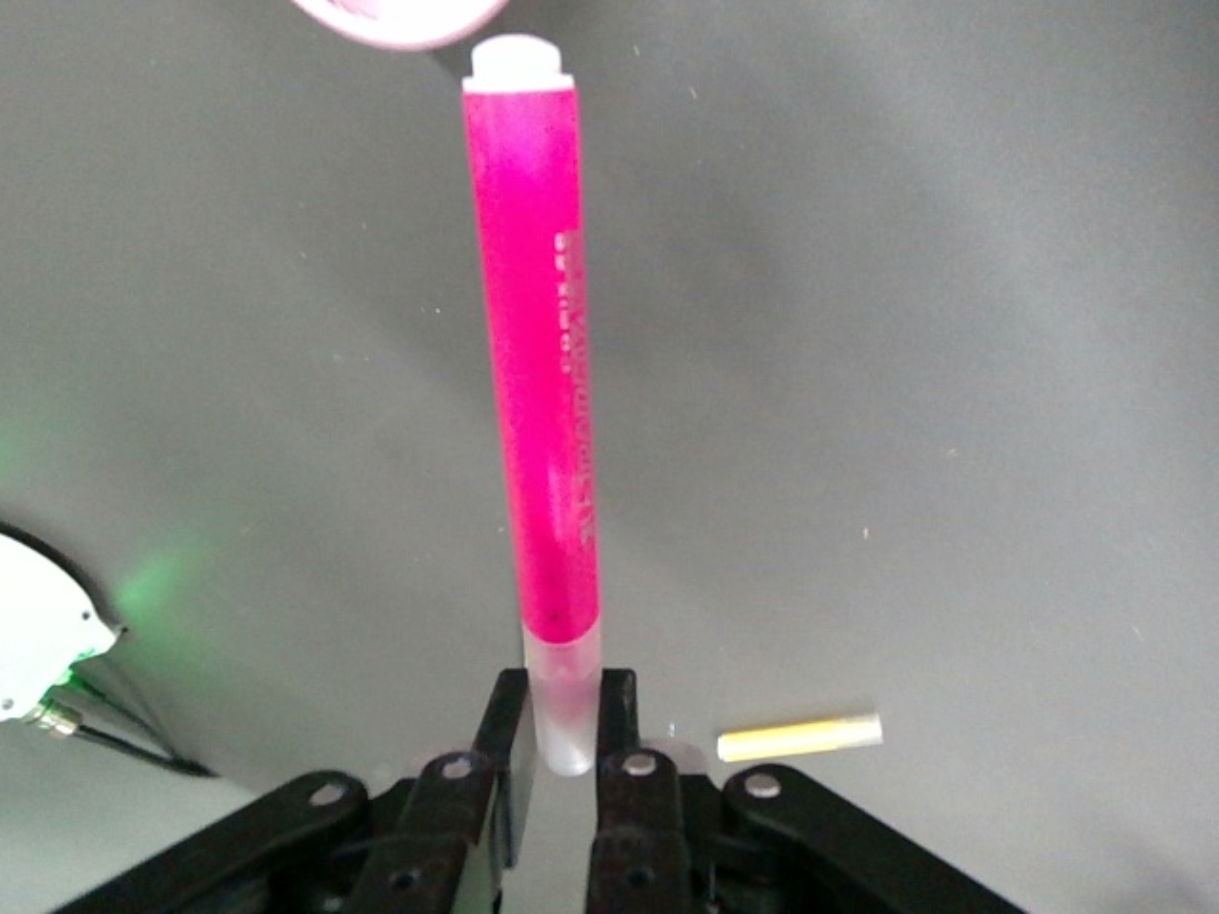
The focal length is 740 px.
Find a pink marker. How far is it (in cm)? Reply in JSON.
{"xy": [522, 113], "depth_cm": 8.1}
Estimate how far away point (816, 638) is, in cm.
49.8
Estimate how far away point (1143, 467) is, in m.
0.374
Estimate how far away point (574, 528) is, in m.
0.113
